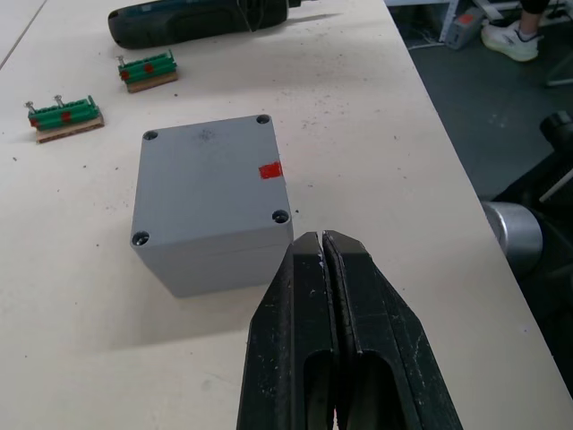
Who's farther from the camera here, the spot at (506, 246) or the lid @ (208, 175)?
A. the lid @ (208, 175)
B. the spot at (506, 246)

B

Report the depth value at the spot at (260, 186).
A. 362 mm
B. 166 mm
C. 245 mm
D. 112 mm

B

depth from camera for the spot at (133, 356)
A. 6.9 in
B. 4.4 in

A

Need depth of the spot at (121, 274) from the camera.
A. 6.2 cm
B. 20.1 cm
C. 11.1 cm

B

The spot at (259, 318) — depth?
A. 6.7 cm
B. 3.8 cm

A

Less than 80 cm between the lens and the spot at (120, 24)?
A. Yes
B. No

A

